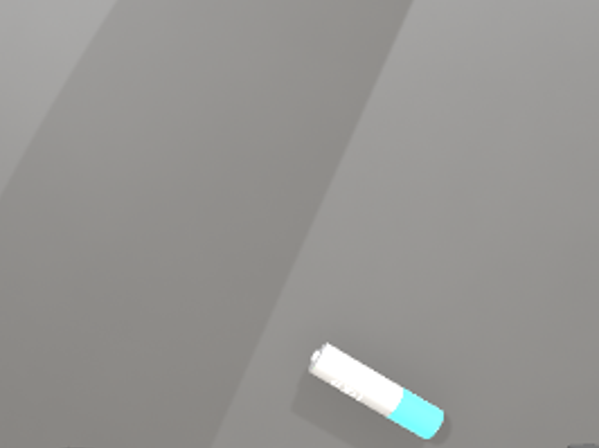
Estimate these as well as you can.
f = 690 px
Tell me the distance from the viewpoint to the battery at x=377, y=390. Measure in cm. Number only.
20.4
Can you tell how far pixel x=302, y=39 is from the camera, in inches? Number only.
8.2
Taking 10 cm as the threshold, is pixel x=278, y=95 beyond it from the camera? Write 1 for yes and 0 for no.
1
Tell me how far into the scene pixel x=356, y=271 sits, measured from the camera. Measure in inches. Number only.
8.4
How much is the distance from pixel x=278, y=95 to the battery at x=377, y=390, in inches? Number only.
3.7
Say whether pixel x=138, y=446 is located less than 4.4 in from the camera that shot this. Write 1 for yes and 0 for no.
0
